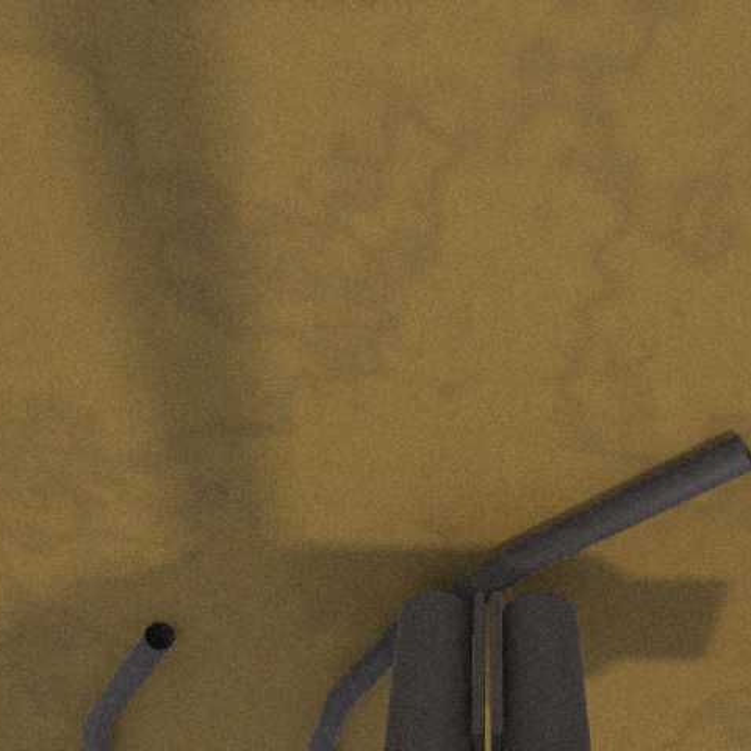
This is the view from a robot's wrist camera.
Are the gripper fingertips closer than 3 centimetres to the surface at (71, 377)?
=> Nope
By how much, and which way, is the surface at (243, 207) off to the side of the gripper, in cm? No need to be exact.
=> Left: 3 centimetres
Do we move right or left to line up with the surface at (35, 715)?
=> Left
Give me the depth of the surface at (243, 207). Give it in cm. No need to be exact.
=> Approx. 9 centimetres
